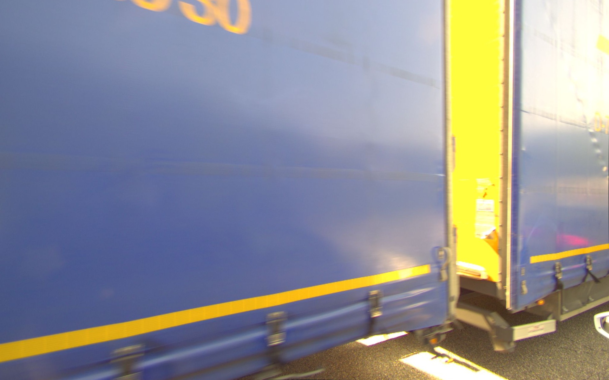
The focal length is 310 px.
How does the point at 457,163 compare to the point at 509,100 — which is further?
the point at 509,100

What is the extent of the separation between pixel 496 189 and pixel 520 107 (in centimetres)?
74

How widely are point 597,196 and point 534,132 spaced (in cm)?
132

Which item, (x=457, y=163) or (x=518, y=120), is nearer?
(x=457, y=163)

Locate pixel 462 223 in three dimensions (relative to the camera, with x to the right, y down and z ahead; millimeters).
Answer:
(1080, 205, 2167)

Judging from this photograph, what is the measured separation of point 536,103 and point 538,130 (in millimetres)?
236

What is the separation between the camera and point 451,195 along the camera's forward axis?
2.13 meters

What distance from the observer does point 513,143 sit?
2.86m

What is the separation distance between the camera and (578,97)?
9.62 ft

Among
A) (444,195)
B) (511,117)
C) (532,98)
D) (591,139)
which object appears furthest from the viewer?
(591,139)

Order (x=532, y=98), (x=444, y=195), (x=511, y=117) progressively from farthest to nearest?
(x=511, y=117)
(x=532, y=98)
(x=444, y=195)

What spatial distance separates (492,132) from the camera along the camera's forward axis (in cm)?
301

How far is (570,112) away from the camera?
9.43 ft

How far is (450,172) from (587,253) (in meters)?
2.13

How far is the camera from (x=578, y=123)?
295 centimetres

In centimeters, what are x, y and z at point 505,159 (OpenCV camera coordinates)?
(185, -29, 291)

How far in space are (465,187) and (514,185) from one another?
1031mm

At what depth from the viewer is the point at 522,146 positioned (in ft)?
9.13

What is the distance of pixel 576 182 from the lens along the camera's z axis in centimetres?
294

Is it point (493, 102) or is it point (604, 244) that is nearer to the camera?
point (493, 102)

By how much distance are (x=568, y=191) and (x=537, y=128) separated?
0.69 meters

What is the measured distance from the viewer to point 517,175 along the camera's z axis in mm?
2862

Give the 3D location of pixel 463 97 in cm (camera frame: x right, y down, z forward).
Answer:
(110, -64, 219)
